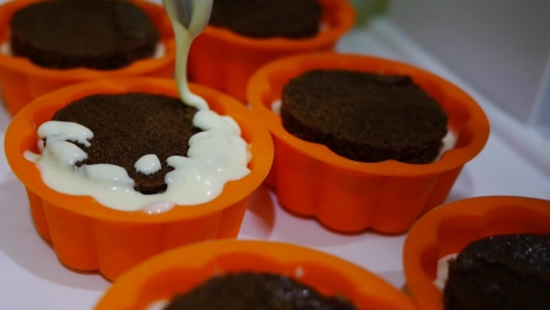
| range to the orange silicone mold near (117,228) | 10 inches |
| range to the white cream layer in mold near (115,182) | 10 inches |
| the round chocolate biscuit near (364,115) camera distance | 12 inches |
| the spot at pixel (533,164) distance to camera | 13 inches |
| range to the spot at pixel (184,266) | 9 inches |
